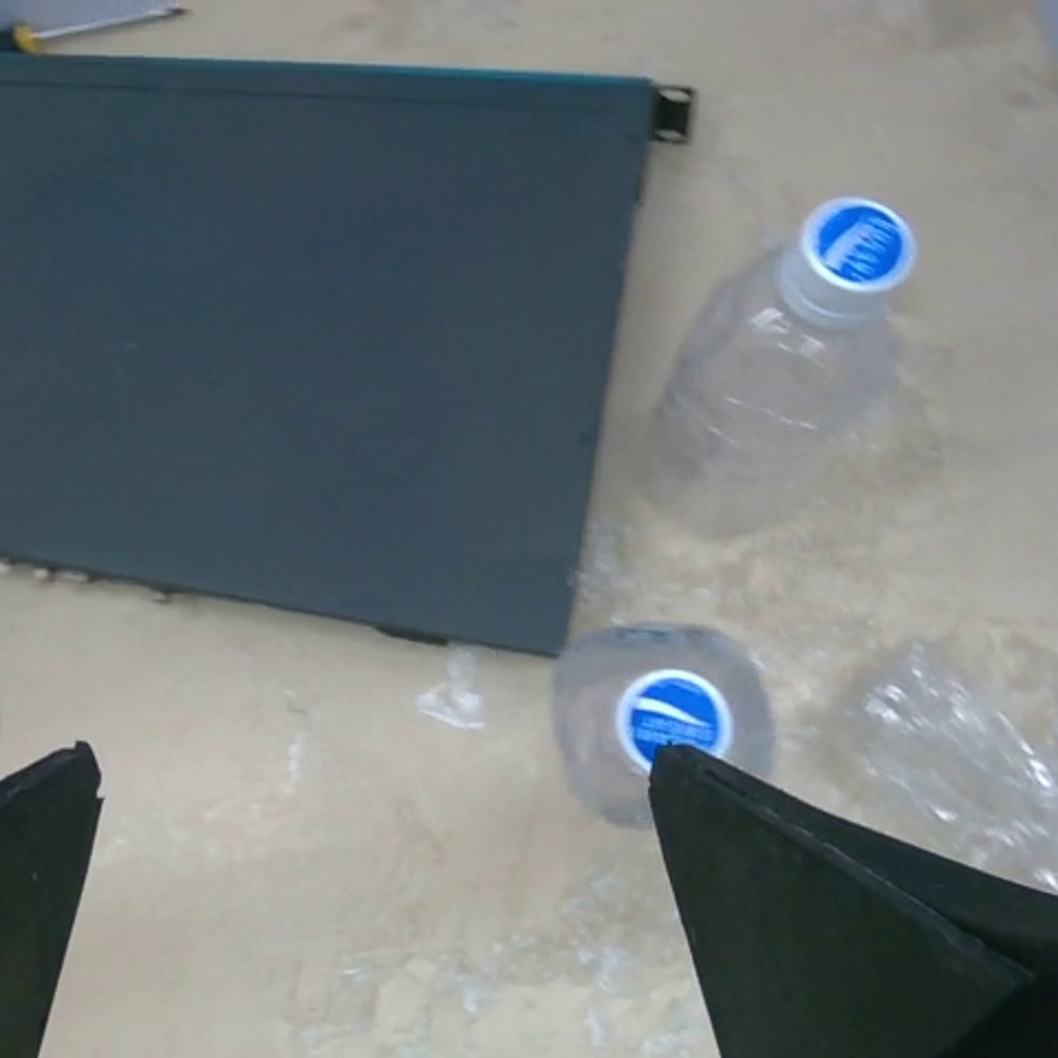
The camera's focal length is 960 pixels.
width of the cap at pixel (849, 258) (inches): 1.2
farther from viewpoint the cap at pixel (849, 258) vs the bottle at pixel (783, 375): bottle
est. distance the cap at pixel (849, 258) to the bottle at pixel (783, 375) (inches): 1.9
